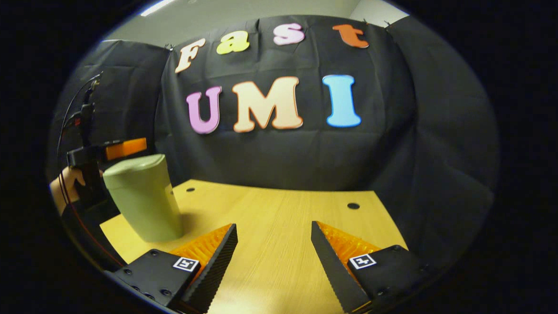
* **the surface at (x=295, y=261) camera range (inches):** 12.3
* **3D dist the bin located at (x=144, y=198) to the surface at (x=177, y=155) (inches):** 29.8
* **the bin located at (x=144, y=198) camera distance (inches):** 10.8
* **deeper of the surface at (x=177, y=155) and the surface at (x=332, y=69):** surface at (x=177, y=155)
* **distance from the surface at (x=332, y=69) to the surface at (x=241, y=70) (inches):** 18.7
